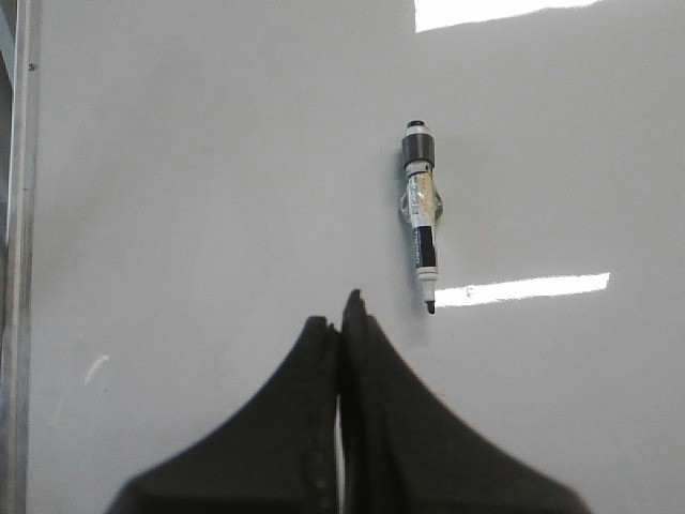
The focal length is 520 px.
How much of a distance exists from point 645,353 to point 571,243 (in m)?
0.085

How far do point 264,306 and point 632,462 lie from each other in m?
0.261

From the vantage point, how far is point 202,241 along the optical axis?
0.395 meters

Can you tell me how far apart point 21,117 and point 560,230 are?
1.391 ft

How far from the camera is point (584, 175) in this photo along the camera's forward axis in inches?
14.88

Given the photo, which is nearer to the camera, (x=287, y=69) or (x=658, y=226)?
(x=658, y=226)

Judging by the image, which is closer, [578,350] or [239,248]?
[578,350]

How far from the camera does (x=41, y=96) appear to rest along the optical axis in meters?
0.434

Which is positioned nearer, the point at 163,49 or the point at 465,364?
the point at 465,364

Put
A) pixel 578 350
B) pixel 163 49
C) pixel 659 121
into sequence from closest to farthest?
1. pixel 578 350
2. pixel 659 121
3. pixel 163 49

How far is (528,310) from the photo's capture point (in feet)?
1.186

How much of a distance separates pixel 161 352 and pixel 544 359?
0.875 ft

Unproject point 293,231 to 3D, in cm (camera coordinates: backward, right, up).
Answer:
(-38.9, -3.7, 0.1)

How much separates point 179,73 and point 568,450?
396mm

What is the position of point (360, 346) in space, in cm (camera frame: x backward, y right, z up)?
(-10.6, 0.3, -2.3)

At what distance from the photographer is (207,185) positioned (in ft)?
1.325

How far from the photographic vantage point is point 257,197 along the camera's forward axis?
1.306ft

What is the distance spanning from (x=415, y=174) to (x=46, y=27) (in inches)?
13.41

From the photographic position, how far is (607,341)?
35.3cm

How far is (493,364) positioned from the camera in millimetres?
356

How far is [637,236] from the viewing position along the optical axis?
365 mm

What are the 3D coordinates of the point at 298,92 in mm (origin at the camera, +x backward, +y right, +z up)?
(-413, -36, 110)

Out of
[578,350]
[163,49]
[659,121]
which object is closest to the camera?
[578,350]
